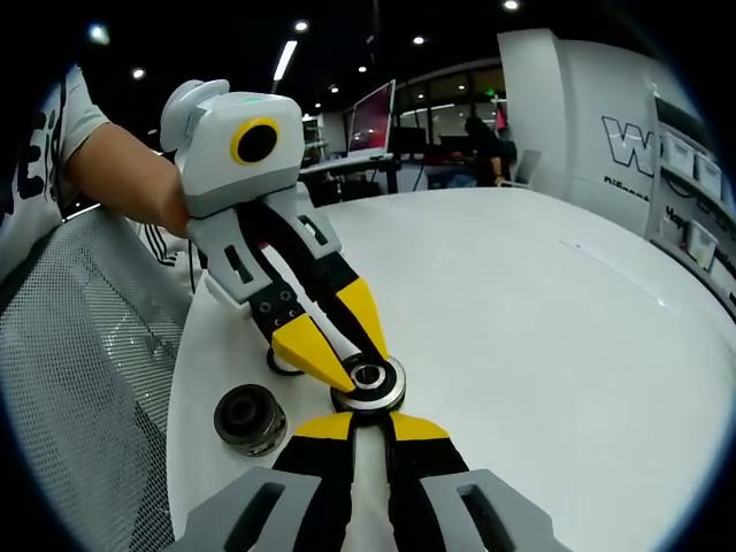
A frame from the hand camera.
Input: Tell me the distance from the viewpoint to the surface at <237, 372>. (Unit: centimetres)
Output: around 16 cm
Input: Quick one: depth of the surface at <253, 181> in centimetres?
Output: around 11 cm
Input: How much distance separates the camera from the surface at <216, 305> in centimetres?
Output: around 23 cm
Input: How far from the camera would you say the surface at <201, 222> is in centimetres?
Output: around 11 cm
